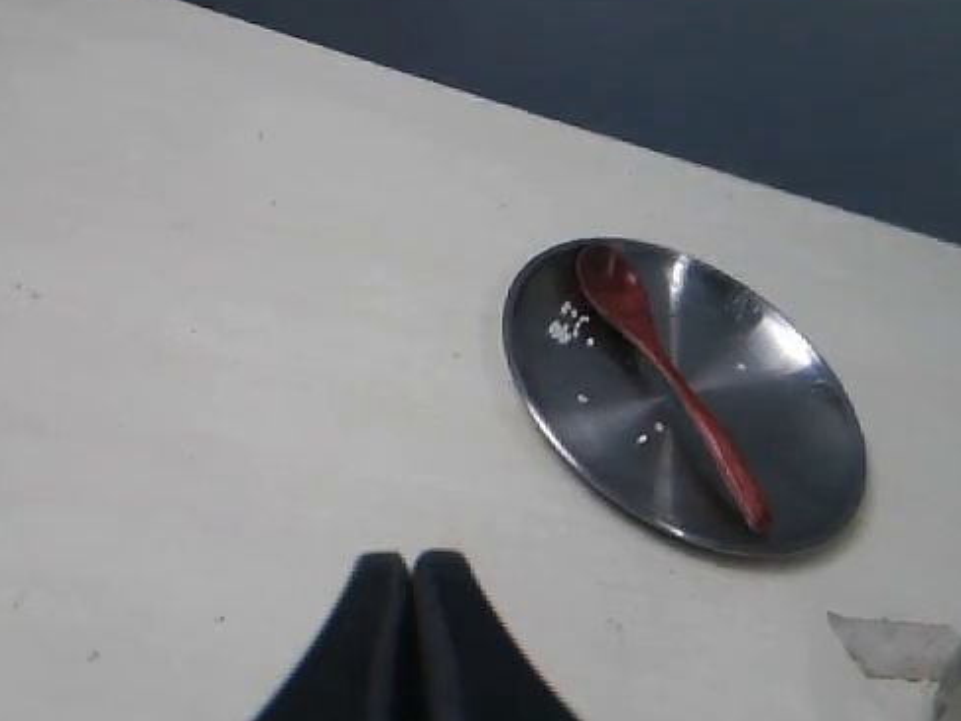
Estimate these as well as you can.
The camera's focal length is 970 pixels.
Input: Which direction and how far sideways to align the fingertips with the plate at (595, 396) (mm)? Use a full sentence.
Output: Seen from the wrist camera, the plate at (595, 396) is offset from the fingertips by 95 mm right.
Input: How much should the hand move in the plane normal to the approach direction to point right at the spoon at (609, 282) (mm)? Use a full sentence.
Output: To center the spoon at (609, 282) on the tool axis, the gripper moves 111 mm right and 66 mm down.
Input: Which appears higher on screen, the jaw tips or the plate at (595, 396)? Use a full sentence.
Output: The plate at (595, 396) is higher in the image.
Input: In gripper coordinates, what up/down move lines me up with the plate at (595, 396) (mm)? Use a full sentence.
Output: The TCP, moving up or down in gripper coordinates to center on the plate at (595, 396), needs to go 108 mm down.
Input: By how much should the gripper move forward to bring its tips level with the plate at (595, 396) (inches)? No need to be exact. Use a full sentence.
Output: Measured along the approach axis, the fingertips are short of the plate at (595, 396) by 13 in.
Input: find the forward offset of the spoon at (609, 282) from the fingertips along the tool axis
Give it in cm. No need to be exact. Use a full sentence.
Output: Along the gripper's pointing direction, the spoon at (609, 282) lies ahead of the fingertips by 40 cm.
